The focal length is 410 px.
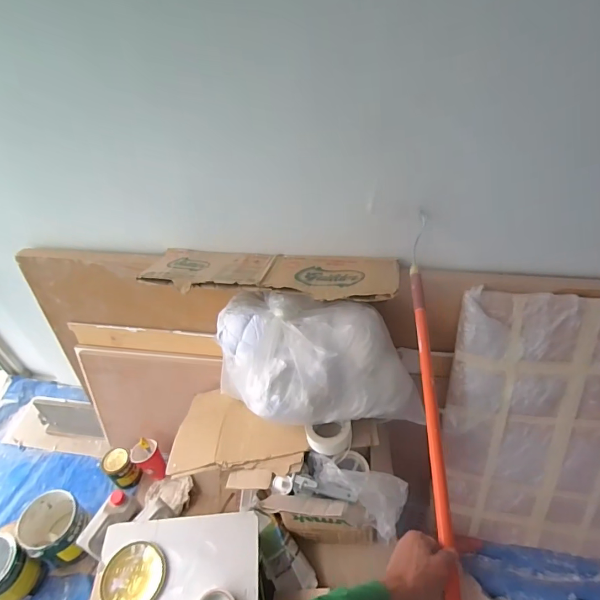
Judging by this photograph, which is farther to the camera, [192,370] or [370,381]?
[192,370]

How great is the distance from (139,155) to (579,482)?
1632 millimetres

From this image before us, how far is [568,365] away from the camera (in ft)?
3.47

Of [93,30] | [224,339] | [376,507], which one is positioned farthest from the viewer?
[93,30]

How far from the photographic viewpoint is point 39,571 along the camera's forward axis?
1.34 m

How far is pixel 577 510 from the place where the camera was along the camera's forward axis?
48.75 inches

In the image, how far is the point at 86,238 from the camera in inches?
50.54

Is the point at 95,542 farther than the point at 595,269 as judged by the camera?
Yes

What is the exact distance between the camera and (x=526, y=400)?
1112mm

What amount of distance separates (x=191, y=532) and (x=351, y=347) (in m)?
0.66

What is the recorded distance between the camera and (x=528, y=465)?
1217mm

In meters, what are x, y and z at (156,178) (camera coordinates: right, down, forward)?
(-0.452, -0.384, 1.302)

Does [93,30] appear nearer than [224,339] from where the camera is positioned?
No

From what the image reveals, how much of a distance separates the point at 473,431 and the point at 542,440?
192mm

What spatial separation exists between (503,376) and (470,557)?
654 millimetres

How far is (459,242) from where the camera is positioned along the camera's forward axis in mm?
1255

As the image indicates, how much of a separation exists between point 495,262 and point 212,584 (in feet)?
3.74

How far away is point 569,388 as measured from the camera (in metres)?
1.08

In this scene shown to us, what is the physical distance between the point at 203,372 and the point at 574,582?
1345 mm

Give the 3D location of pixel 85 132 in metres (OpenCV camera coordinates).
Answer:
(-0.646, -0.502, 1.242)

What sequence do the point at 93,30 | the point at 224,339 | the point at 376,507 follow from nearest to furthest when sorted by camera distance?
1. the point at 376,507
2. the point at 224,339
3. the point at 93,30

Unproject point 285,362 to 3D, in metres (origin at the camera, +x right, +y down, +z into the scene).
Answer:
(-0.034, 0.144, 0.943)

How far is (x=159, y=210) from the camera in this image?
1326mm
